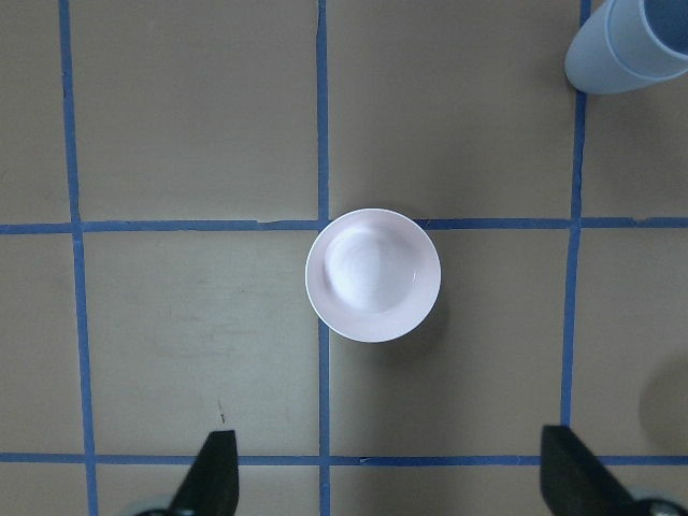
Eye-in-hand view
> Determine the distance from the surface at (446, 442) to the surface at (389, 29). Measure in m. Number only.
0.397
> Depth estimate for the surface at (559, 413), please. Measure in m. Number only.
0.496
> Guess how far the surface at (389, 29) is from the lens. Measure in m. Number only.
0.451
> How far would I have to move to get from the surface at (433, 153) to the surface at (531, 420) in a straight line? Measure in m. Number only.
0.280
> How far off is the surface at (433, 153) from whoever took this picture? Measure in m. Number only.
0.466
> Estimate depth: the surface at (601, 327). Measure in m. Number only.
0.484
